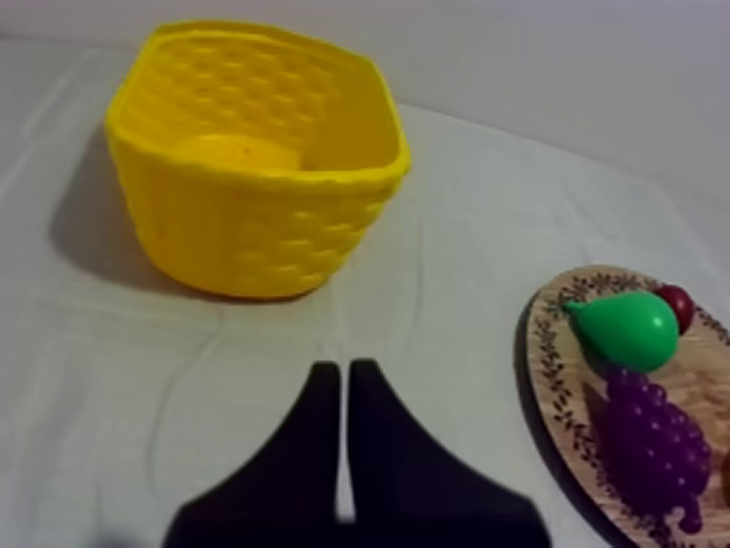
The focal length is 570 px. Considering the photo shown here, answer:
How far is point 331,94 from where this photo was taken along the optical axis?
0.480 m

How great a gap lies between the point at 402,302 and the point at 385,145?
11.8cm

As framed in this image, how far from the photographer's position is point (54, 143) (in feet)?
1.473

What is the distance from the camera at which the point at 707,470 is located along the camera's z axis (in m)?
0.310

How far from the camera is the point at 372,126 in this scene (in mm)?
424

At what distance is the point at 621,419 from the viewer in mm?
344

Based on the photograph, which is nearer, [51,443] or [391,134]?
[51,443]

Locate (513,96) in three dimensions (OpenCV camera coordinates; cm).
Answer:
(19.8, -23.3, 70.2)

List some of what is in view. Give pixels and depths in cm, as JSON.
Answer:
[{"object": "basket", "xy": [255, 190], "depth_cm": 29.8}]

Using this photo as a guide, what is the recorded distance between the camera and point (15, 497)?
22.6 cm

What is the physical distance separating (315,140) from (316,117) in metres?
0.022

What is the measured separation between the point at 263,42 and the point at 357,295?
0.768ft

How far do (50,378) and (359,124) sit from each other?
0.302 meters

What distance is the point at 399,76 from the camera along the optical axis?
67.8 centimetres

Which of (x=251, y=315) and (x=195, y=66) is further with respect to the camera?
(x=195, y=66)

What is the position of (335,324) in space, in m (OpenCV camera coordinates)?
(-0.020, 0.035, 0.388)

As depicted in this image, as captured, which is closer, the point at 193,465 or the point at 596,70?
the point at 193,465

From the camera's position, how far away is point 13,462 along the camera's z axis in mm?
239
